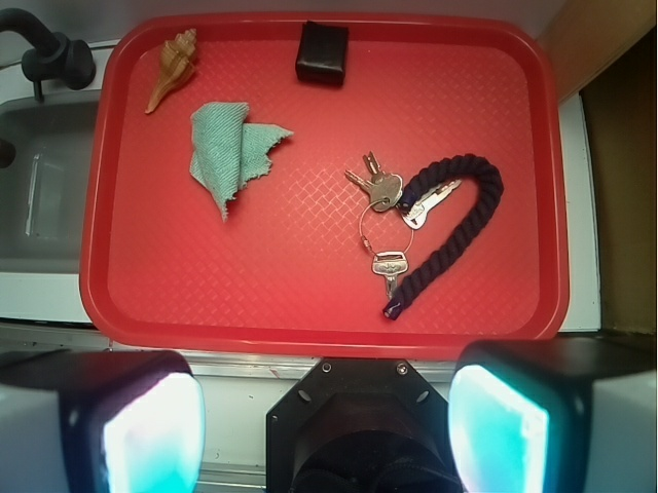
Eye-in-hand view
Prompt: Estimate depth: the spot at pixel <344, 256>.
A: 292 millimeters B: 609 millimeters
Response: A

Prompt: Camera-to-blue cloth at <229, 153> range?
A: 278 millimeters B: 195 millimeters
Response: A

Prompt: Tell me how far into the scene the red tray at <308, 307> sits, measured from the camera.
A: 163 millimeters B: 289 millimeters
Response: B

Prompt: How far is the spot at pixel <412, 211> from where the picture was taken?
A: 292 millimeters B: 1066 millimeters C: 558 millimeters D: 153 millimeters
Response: A

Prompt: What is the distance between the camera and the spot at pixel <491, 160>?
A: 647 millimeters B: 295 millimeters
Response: B

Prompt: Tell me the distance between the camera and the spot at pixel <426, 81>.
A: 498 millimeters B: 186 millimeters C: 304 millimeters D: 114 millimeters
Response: C

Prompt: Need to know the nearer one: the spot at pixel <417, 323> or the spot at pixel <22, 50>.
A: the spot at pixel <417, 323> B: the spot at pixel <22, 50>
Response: A

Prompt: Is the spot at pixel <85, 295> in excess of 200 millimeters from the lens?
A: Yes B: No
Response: A

